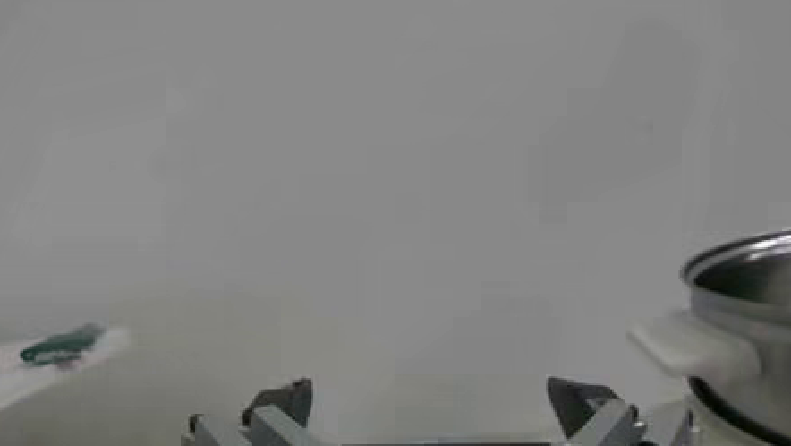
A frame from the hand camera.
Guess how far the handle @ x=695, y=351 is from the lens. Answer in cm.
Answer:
I'd say 31 centimeters.
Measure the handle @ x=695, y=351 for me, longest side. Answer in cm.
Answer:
It's about 7 centimeters long.
